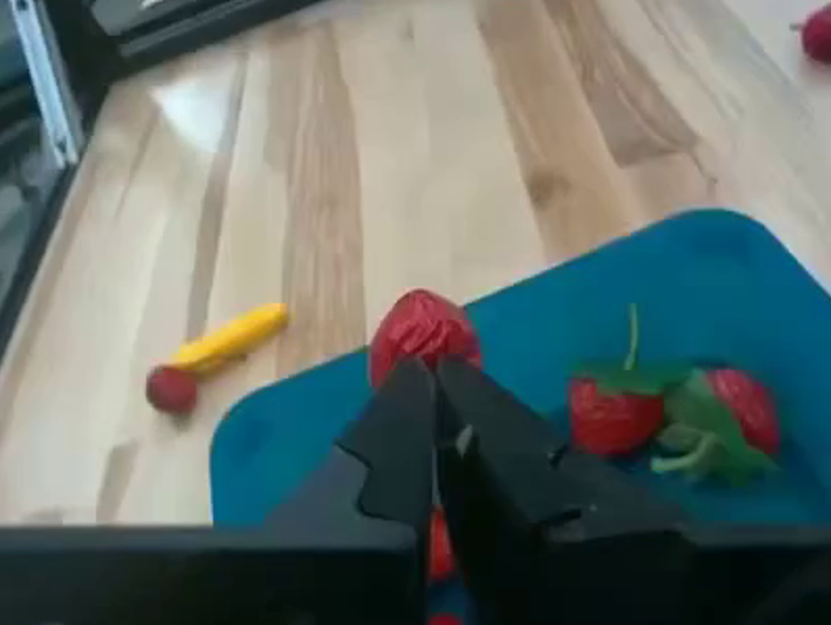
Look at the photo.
Question: State whether the red strawberry located at x=616, y=419 appears left or right of the gripper.
Answer: Right, that's it.

Question: Quick check: fingertips to the red strawberry located at x=616, y=419, along the approach axis, how far? Report lengths in m. Roughly is fine.
Answer: Around 0.09 m forward.

